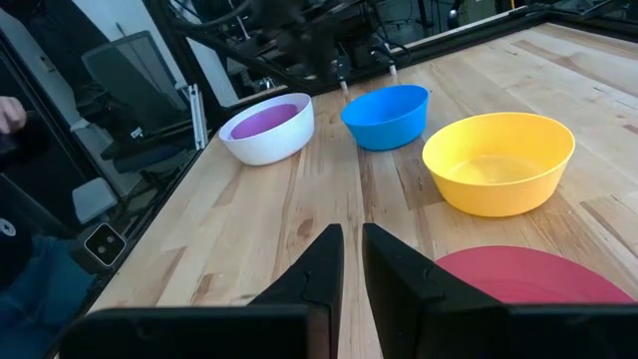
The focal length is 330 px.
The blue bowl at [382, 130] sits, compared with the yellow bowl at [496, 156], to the left in the photo.
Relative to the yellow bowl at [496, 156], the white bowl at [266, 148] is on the left in the image.
